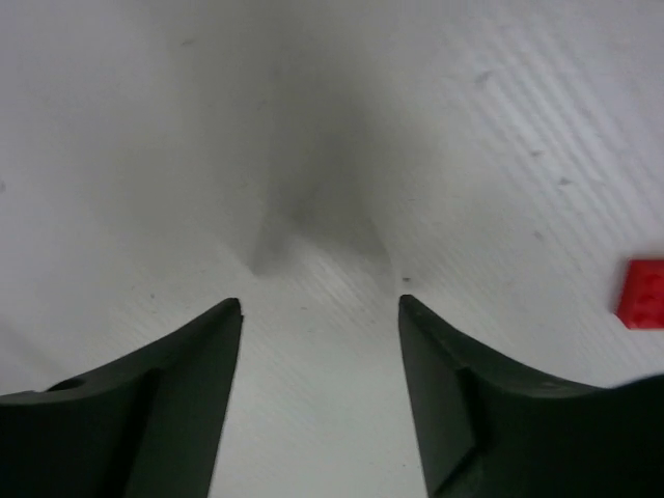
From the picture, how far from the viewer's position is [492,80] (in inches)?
4.83

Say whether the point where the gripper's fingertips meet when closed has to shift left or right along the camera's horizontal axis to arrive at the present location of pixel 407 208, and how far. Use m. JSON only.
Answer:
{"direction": "right", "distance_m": 0.031}

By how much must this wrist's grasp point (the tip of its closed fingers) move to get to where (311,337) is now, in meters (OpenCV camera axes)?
(-0.004, 0.017, 0.026)

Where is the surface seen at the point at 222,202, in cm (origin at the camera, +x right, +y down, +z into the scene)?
(-4.1, -1.8, 15.1)

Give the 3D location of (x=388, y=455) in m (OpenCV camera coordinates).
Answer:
(0.027, 0.102, 0.203)

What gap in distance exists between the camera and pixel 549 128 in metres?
0.127

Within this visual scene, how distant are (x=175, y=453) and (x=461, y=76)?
0.409 ft

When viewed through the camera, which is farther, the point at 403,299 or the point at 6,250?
the point at 6,250

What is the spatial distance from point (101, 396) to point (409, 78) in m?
0.115

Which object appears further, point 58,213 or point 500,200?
point 58,213

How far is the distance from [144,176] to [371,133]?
0.084 m

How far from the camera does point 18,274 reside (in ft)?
0.583

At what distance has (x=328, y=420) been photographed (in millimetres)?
196

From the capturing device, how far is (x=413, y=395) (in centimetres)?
11.1

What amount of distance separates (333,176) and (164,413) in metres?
0.091

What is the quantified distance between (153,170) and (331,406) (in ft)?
0.421

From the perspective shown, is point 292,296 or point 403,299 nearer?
point 403,299

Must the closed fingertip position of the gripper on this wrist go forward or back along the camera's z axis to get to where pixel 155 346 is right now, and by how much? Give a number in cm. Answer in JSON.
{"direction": "back", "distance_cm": 5.1}

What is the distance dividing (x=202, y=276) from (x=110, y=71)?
0.262ft

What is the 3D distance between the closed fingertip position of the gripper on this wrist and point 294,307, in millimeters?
23

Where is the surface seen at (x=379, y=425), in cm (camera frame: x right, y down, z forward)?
(2.1, 8.3, 19.4)

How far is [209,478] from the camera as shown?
0.347 ft

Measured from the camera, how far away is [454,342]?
9.6 cm

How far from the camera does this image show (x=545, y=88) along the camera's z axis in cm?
12.2

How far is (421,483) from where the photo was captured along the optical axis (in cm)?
10.2
